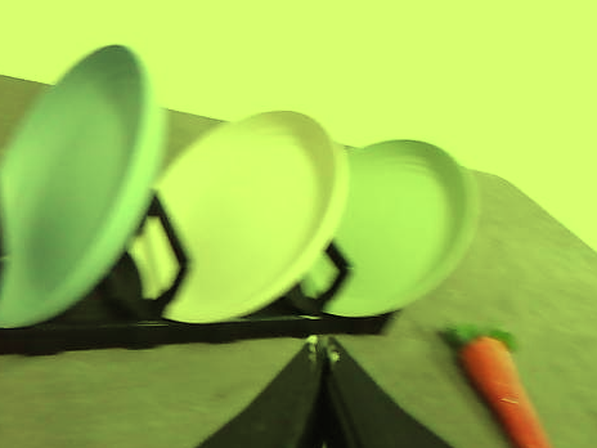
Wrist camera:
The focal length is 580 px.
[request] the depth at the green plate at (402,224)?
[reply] 57.7 cm
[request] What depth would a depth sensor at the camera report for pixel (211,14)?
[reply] 78.1 cm
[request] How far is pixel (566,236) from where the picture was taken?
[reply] 104.0 cm
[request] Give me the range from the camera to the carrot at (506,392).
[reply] 52.0 cm
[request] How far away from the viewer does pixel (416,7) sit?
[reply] 89.8 cm
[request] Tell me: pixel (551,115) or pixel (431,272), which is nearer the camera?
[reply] Pixel (431,272)
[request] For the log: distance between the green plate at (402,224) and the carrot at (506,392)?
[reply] 18.3 cm
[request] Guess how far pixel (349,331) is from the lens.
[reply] 55.6 cm
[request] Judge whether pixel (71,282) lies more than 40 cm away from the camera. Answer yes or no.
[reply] No
